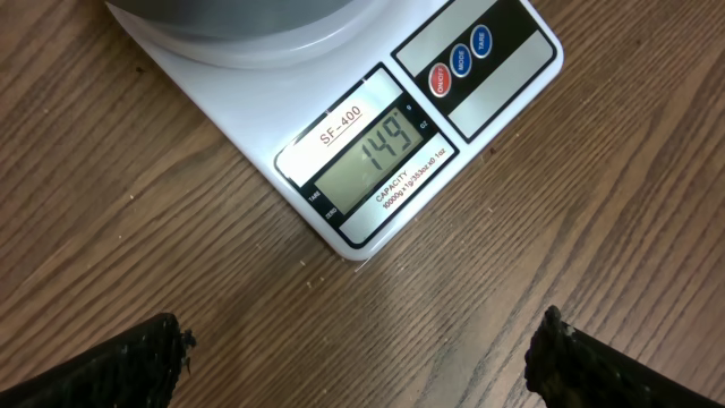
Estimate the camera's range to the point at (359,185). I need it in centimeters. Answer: around 16.6 cm
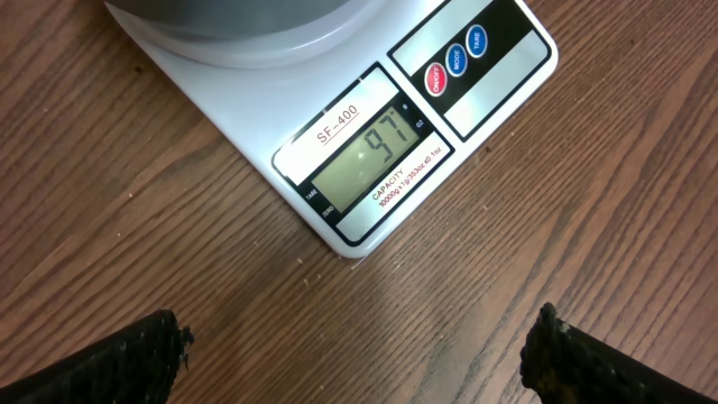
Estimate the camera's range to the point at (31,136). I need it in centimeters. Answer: around 17.3 cm
